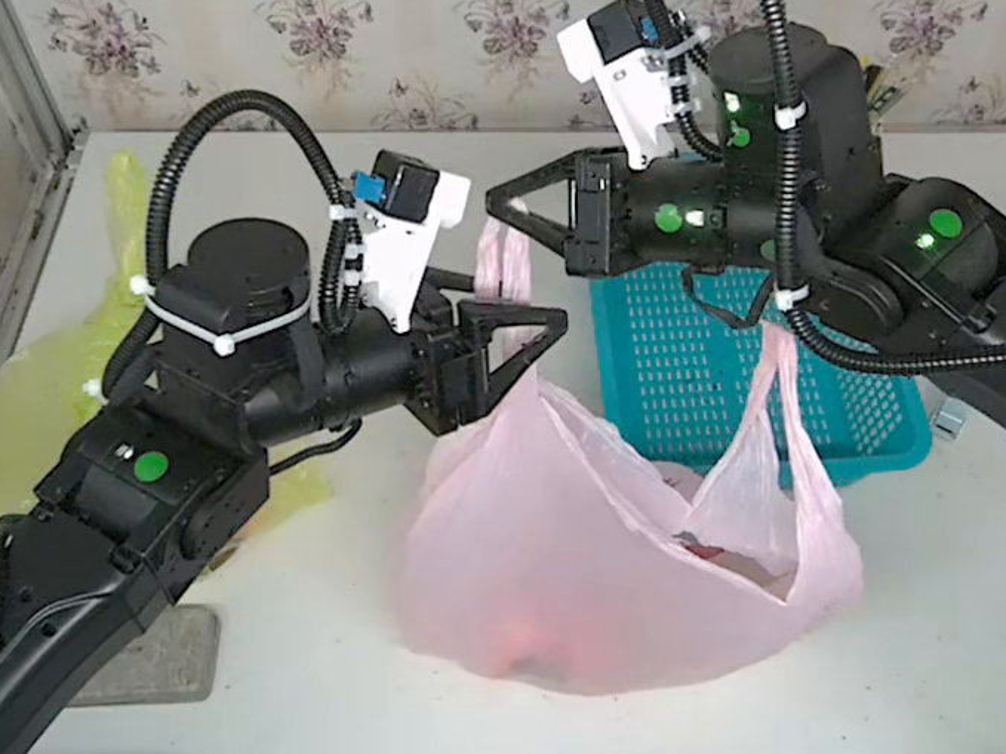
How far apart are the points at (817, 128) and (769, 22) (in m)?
0.05
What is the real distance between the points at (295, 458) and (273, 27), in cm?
66.5
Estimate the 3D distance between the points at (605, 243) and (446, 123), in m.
0.71
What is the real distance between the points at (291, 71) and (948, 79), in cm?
73.6
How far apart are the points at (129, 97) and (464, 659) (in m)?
0.75
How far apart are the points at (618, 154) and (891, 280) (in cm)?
16.4
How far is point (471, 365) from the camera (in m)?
0.58
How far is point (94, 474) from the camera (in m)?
0.49
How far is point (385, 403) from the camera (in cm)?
58.7
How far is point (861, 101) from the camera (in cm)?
50.1
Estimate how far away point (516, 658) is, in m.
0.80
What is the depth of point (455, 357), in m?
0.57
